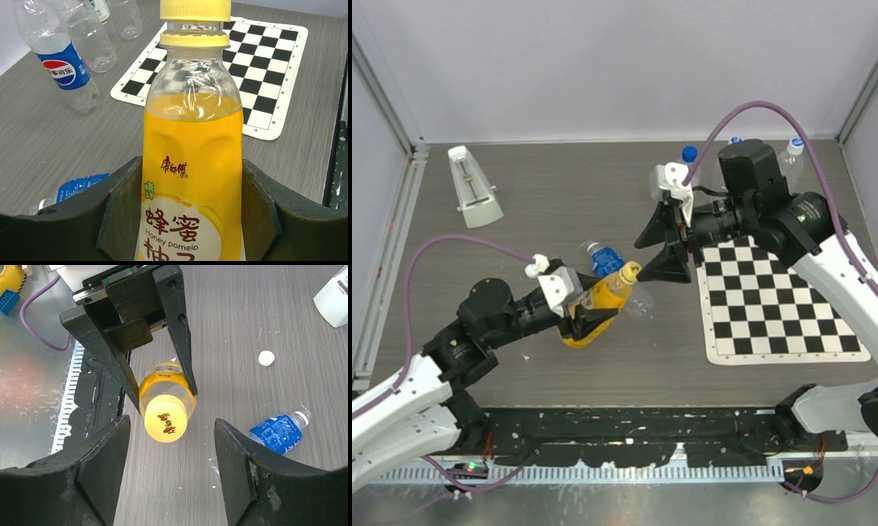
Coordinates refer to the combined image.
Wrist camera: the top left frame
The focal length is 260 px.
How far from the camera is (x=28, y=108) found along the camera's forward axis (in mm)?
543

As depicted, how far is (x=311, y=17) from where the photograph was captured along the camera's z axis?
0.599 metres

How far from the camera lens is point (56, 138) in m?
0.485

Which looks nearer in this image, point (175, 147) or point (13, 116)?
point (175, 147)

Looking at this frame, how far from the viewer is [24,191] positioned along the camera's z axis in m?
0.430

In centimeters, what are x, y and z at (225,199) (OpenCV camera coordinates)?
(2.4, 3.2, 11.8)

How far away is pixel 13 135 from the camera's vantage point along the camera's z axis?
0.506m

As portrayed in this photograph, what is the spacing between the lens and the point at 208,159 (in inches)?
4.34

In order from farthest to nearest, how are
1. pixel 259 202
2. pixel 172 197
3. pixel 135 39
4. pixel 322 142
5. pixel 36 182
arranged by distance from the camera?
pixel 135 39 → pixel 36 182 → pixel 322 142 → pixel 172 197 → pixel 259 202

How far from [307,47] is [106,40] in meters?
0.428

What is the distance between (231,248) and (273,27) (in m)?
0.592

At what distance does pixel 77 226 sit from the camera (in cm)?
6.6

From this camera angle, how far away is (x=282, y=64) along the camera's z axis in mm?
515

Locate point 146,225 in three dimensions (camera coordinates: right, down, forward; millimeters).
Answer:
(-13, 47, 130)

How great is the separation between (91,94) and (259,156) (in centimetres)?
31.9

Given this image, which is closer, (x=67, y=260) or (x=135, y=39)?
(x=67, y=260)

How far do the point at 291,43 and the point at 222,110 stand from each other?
535mm

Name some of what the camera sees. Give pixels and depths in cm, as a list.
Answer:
- standing Pepsi bottle [63, 63]: 41.6 cm
- yellow bottle [191, 161]: 11.0 cm
- yellow cap [195, 3]: 9.4 cm
